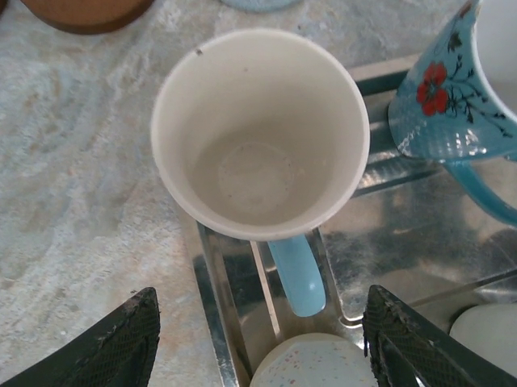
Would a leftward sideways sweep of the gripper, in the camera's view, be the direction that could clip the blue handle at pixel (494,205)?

no

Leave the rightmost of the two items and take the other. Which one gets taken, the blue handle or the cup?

the cup

